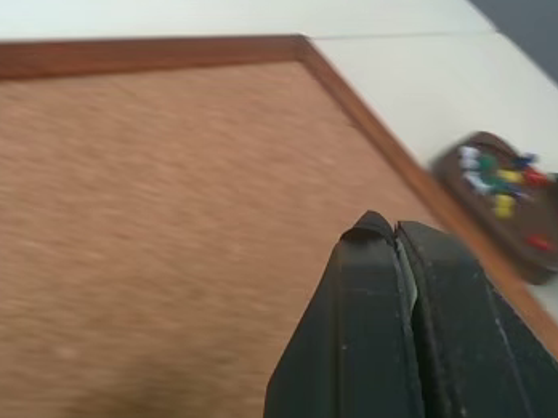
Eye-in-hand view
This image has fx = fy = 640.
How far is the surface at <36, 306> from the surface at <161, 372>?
3.6cm
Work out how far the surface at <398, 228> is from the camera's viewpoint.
9.2cm
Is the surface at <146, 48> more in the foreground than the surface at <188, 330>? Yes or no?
no
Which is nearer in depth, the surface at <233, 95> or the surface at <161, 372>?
the surface at <161, 372>
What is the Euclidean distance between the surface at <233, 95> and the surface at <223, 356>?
12.7cm
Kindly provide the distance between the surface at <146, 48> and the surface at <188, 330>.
12.8cm
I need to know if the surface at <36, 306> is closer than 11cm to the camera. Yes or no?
no
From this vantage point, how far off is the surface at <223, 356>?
18.6cm
